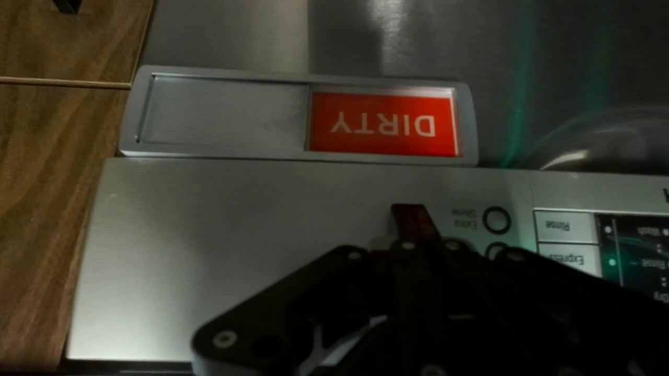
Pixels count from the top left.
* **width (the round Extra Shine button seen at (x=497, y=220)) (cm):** 1.3
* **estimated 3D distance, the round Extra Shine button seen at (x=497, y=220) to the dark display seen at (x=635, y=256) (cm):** 6.5
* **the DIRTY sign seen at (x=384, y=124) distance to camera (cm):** 19.8
